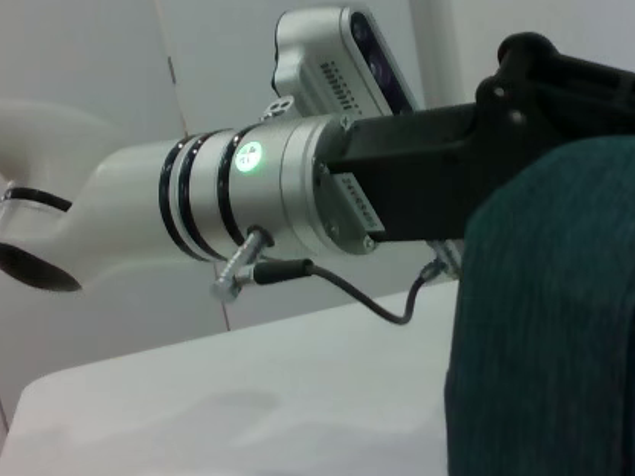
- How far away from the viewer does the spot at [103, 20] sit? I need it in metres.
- Roughly 1.156 metres.
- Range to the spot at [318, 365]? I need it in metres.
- Around 0.555 metres.
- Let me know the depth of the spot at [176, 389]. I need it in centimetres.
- 54.9 centimetres.
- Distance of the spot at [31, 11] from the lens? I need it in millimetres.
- Maybe 1155 millimetres.
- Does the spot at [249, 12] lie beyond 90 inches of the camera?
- no
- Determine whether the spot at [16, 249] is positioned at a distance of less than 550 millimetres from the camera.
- yes
